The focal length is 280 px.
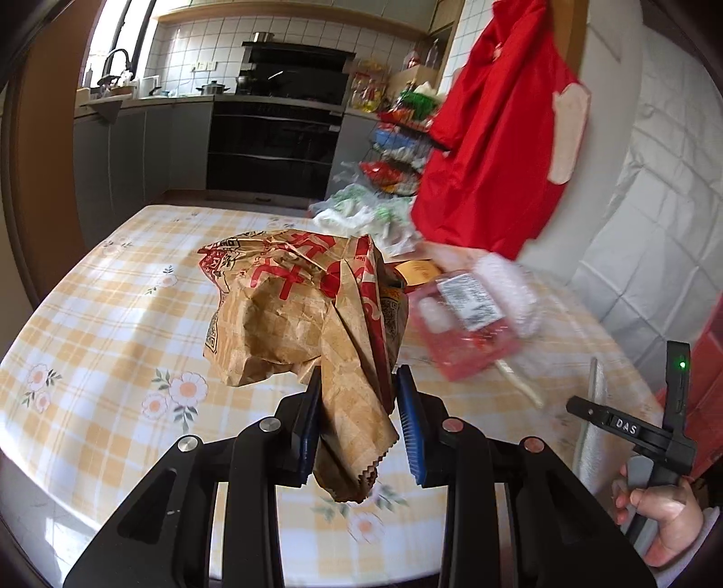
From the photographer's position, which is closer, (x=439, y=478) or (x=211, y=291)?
(x=439, y=478)

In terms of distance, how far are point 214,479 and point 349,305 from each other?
0.084m

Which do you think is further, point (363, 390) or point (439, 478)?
point (363, 390)

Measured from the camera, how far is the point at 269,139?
1.586m

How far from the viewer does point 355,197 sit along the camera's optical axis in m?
1.255

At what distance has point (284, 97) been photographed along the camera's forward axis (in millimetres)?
1406

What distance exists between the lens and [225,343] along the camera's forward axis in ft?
0.435

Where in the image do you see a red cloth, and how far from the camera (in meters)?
(493,136), 0.494 meters

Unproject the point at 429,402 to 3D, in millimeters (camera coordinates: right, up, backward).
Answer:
(24, -35, -90)

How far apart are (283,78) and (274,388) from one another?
2336 mm

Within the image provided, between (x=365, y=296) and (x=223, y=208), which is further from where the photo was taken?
(x=223, y=208)

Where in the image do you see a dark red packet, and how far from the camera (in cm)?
(418, 272), 42.5 cm

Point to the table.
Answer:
(104, 326)

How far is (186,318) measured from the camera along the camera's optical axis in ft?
0.921

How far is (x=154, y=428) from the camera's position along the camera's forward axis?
6.80 inches

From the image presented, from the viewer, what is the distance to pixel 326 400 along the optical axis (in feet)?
0.313

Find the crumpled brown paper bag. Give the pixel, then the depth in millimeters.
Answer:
(312,326), 123 millimeters

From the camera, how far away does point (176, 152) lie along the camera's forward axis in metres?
1.453

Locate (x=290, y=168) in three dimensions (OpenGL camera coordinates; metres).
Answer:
(-0.484, 0.922, -1.746)

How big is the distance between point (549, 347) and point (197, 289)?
1.895ft

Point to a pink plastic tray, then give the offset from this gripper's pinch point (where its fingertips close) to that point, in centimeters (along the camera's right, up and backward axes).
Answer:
[466,326], offset (12.8, 0.4, -18.6)

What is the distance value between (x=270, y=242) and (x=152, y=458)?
20.0 cm
